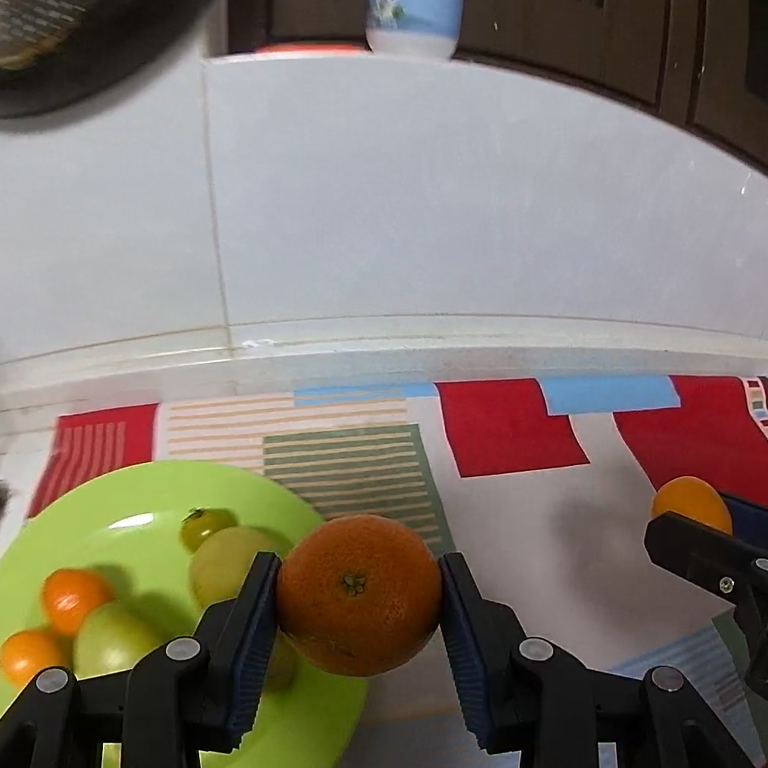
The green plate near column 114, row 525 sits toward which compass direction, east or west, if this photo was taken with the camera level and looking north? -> west
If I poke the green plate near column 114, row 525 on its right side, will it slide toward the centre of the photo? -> no
